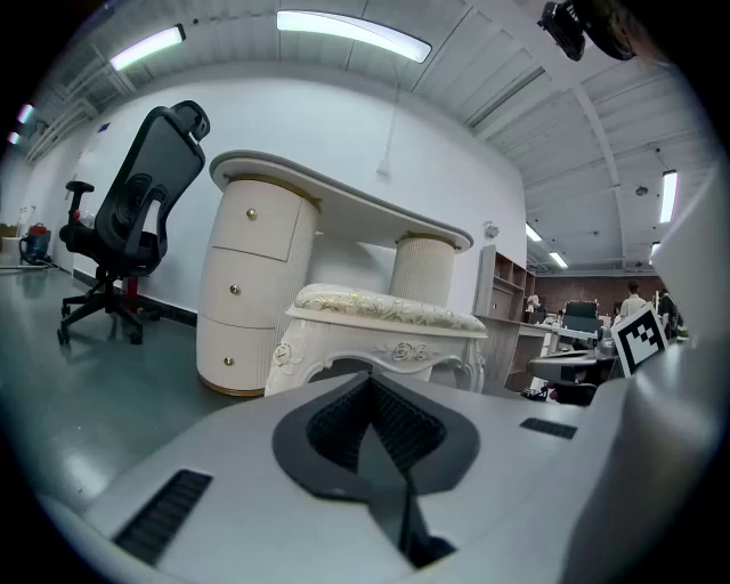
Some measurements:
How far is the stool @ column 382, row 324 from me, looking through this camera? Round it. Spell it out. Twenty-two centimetres
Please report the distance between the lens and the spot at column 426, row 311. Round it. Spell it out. Twenty-five centimetres
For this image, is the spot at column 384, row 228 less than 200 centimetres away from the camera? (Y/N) Y
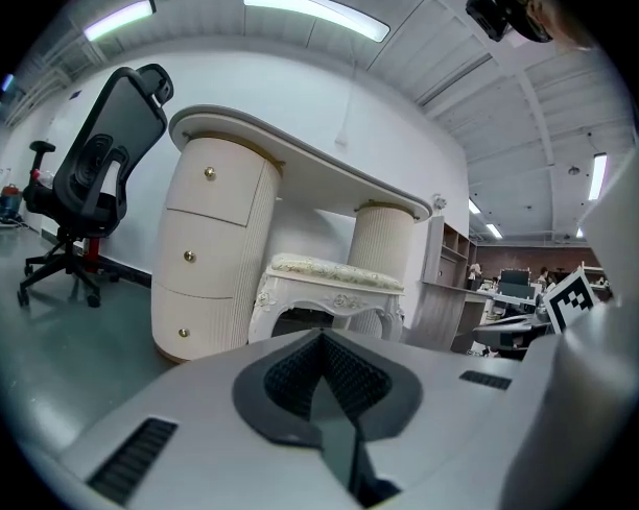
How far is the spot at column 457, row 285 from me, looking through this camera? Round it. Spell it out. One hundred thirty-seven centimetres
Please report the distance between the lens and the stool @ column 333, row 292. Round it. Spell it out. Thirty-two centimetres
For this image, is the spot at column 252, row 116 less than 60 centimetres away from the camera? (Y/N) Y
